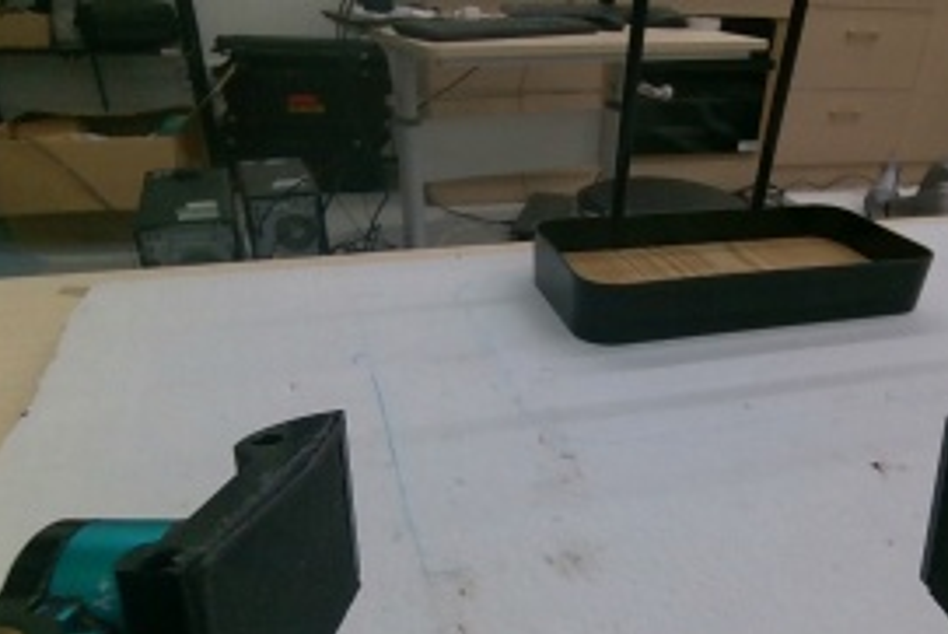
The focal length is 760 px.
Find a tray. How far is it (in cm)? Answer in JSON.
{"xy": [662, 288], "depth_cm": 35.0}
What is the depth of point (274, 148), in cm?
266.0
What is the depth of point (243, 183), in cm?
166.9
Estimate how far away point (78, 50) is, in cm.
248.5
